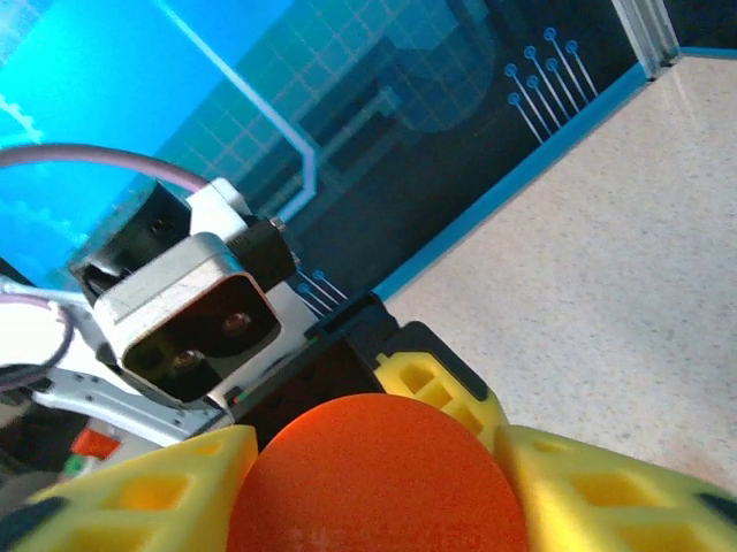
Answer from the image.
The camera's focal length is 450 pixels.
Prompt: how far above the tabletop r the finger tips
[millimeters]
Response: 333 millimeters

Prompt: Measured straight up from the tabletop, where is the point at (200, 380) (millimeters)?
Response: 348 millimeters

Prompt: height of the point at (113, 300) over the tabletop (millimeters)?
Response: 383 millimeters

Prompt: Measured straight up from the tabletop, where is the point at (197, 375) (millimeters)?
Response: 350 millimeters

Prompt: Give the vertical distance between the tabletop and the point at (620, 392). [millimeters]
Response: 0 millimeters

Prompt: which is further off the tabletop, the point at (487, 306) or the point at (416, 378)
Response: The point at (416, 378)

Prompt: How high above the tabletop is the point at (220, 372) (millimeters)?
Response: 344 millimeters

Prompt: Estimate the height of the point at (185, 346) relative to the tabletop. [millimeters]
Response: 360 millimeters

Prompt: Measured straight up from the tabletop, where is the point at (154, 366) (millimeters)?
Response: 364 millimeters

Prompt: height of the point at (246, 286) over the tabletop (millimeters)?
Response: 359 millimeters

